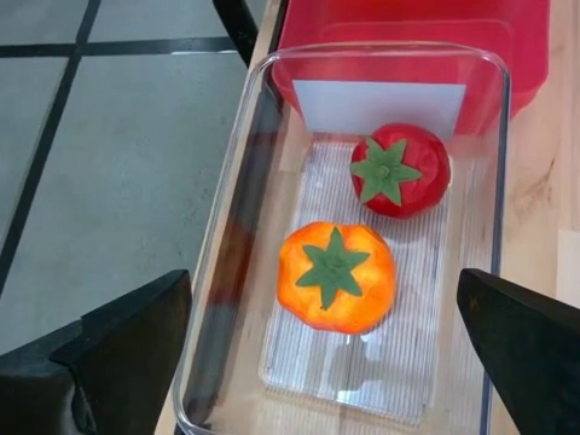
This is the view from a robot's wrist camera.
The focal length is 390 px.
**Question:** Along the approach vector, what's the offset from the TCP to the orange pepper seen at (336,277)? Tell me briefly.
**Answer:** Something like 12 centimetres.

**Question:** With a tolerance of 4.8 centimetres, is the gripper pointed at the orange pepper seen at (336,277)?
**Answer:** No

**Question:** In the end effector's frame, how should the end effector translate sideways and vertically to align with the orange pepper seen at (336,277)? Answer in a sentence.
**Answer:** You'd move 2 centimetres right and 6 centimetres down.

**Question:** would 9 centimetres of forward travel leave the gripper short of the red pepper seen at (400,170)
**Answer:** Yes

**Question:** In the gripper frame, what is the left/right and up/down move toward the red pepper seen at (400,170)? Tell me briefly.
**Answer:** Roughly 6 centimetres right and 0 centimetres up.

